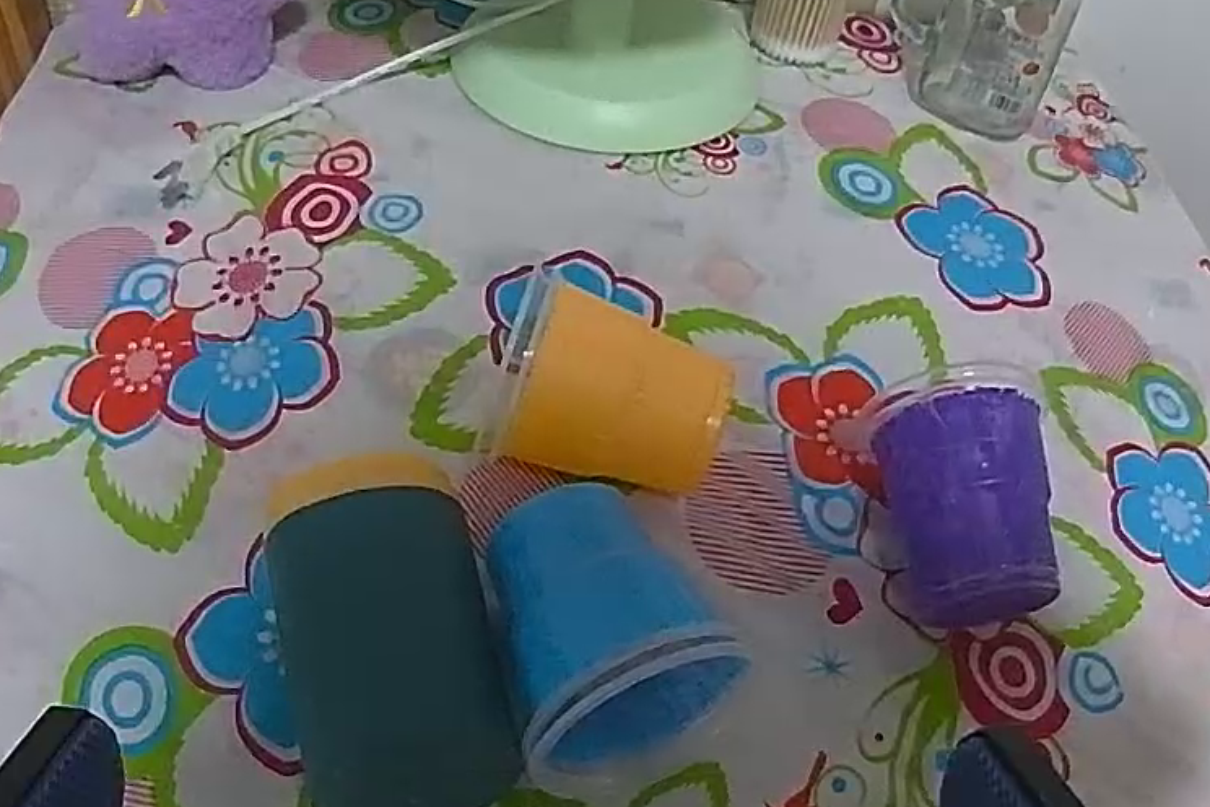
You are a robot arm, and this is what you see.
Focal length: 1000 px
Prompt: If you slide a card upward over the picture from the bottom, which of the purple cup at pixel (x=955, y=444) or the blue cup at pixel (x=620, y=658) disappears sooner? Return JSON.
Response: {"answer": "the blue cup"}

Prompt: Is less or more of the purple cup at pixel (x=955, y=444) found on the photo's left half than on its right half? Return JSON.
Response: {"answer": "less"}

Prompt: If the orange cup at pixel (x=602, y=392) tows the purple cup at pixel (x=955, y=444) behind it, which way is the pair heading in the image, left or right? Return JSON.
Response: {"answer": "left"}

